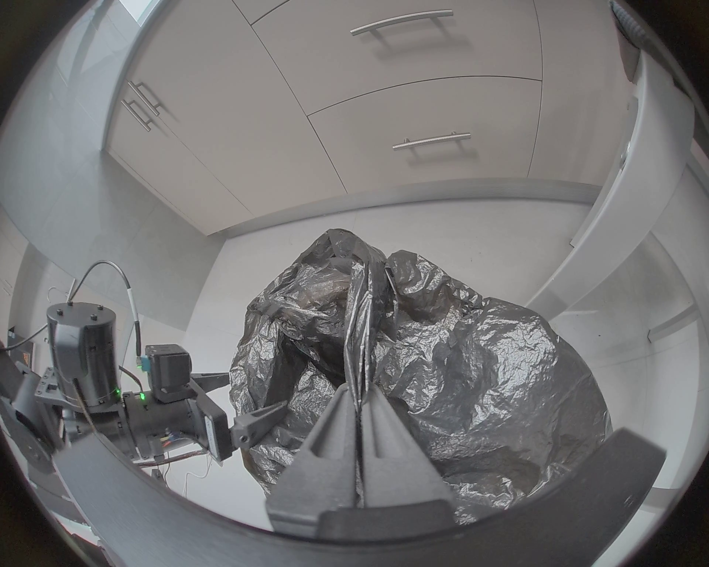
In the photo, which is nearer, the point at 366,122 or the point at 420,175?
the point at 366,122

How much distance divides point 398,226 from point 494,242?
0.835 ft

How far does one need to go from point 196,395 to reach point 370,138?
490 mm

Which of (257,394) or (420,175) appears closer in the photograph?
(257,394)

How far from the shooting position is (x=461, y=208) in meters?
0.473

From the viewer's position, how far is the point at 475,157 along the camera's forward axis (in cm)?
32.0

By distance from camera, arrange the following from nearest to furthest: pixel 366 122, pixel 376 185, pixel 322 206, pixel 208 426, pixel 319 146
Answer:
pixel 208 426 < pixel 366 122 < pixel 319 146 < pixel 376 185 < pixel 322 206

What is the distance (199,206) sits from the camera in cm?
60.2

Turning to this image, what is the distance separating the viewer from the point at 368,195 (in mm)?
552

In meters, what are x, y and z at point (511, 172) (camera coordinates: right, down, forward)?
(0.355, -0.251, 0.317)

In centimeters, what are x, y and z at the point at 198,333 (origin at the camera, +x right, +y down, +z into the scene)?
(-66.4, 21.0, 66.2)

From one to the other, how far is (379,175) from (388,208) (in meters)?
0.155

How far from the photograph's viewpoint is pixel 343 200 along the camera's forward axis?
1.916 feet

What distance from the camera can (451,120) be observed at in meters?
0.269

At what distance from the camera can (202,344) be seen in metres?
0.620

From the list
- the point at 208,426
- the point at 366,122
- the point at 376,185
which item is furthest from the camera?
the point at 376,185

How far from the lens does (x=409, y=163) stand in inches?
14.91

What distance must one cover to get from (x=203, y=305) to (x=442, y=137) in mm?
1033

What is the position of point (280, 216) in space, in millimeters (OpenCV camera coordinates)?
(-288, -265, 704)

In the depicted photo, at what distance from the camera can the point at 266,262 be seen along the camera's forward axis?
674 millimetres

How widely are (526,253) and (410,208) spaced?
0.337 m

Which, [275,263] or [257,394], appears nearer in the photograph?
[257,394]

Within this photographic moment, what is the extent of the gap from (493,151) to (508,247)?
22.0 cm
